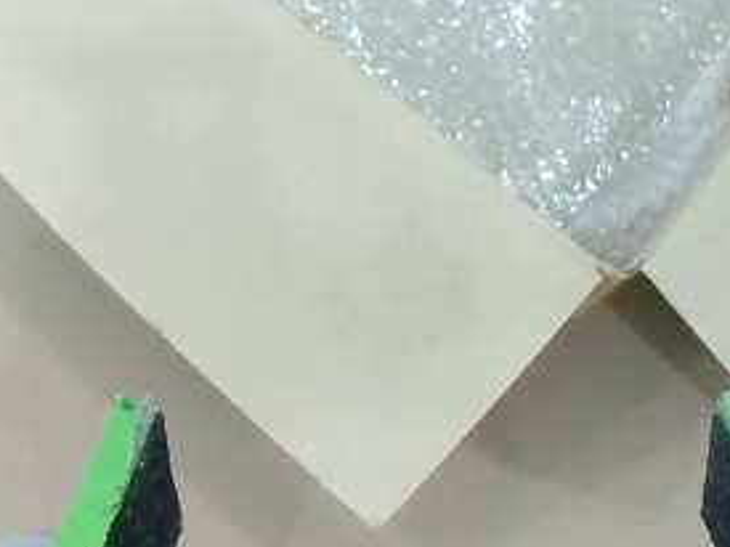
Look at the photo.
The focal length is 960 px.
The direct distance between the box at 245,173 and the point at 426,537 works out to 6.8 in.
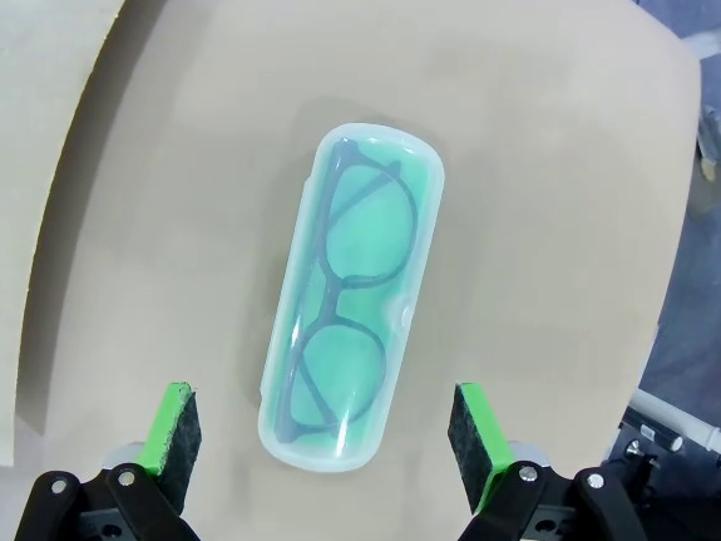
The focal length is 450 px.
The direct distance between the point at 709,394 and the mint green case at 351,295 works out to 73.9 in.
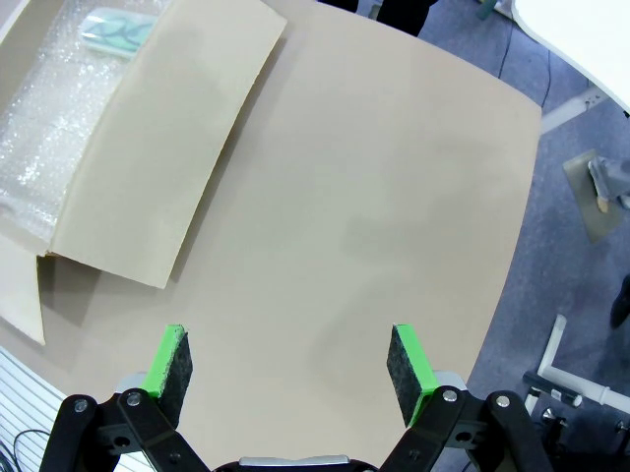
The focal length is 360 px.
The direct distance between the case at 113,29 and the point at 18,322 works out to 14.8 in.
